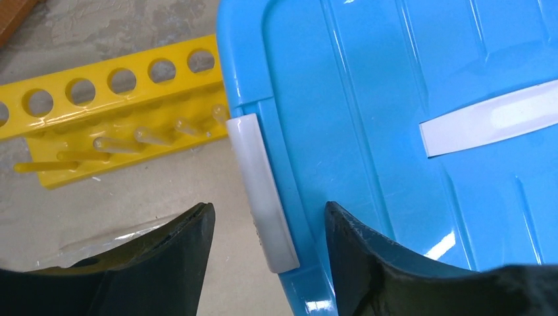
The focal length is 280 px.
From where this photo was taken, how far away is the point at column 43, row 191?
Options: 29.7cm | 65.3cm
29.7cm

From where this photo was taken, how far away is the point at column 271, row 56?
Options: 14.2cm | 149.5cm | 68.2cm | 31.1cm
14.2cm

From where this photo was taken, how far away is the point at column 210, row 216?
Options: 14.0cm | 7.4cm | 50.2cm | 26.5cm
14.0cm

